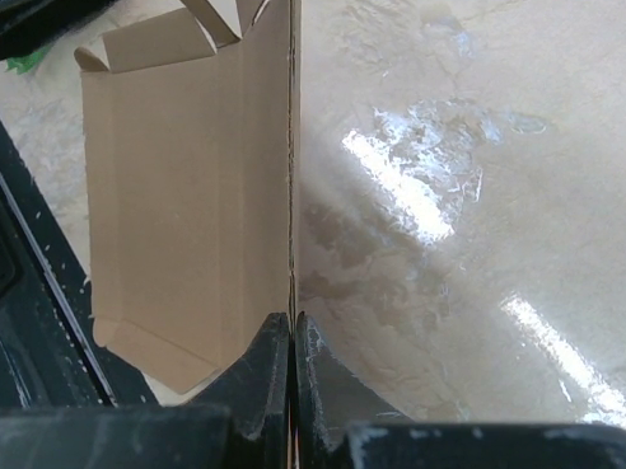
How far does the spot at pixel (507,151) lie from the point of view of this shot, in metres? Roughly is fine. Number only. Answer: 0.33
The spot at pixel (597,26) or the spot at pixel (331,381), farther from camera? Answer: spot at pixel (597,26)
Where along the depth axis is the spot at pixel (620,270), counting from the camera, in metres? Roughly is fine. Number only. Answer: 0.29
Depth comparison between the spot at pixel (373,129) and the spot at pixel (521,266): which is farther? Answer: spot at pixel (373,129)
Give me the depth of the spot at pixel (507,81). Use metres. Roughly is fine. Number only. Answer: 0.35
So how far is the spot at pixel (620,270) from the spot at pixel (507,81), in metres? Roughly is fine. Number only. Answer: 0.14
